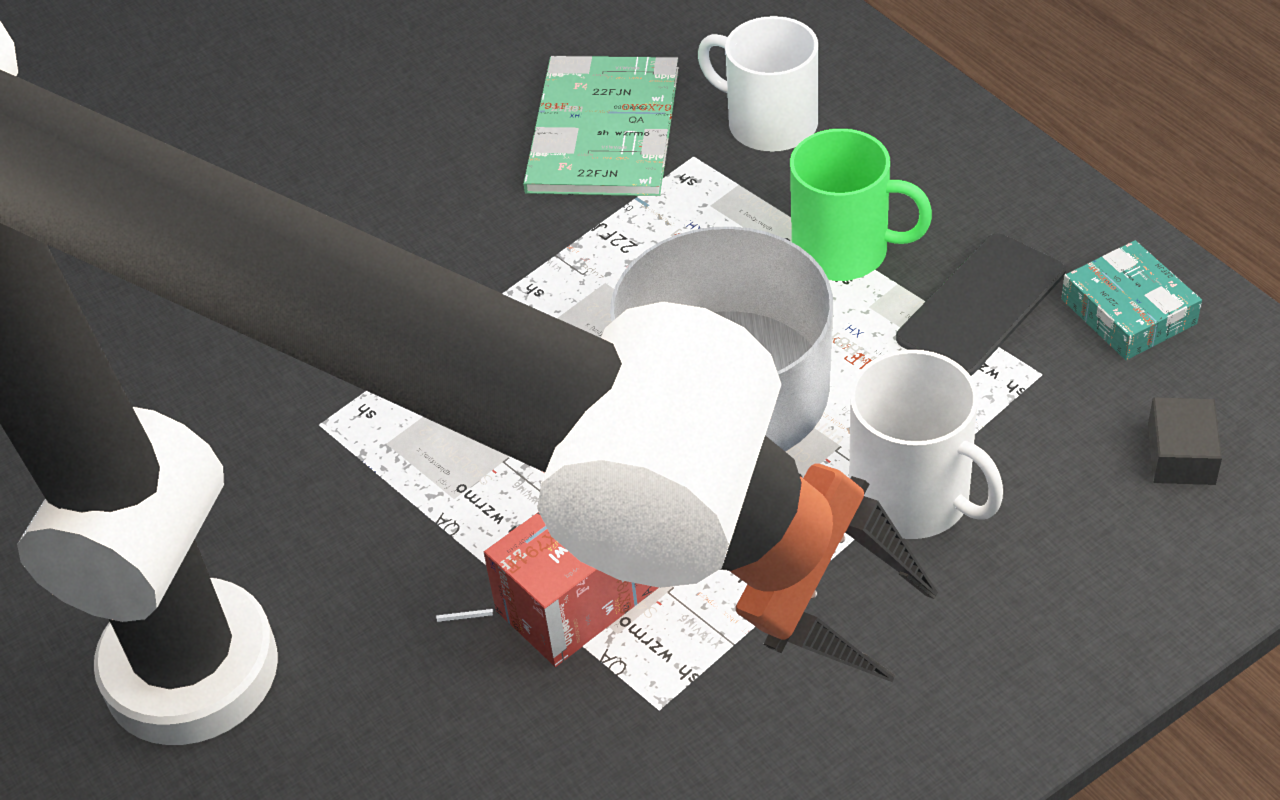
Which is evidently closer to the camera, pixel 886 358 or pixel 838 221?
pixel 886 358

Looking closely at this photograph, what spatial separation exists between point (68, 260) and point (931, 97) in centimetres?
78.1

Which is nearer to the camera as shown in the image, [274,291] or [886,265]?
[274,291]

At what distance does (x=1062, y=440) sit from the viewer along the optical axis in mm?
1502

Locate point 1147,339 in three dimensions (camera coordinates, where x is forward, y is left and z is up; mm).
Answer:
(1546, -400, 48)

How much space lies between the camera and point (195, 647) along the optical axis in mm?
1344

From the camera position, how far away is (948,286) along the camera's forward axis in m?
1.606

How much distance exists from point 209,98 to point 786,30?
1.799 ft

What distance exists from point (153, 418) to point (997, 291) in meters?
0.698

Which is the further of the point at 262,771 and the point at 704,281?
the point at 704,281

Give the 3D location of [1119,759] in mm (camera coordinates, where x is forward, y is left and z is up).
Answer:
(1344, -329, -246)

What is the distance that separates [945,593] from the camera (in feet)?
4.646

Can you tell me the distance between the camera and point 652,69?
1.810m

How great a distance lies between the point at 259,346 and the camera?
1628 mm

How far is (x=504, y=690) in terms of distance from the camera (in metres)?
1.388

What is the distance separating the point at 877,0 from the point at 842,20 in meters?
1.071

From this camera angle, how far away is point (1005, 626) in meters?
1.394

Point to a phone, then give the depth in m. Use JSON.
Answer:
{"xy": [982, 302], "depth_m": 1.592}
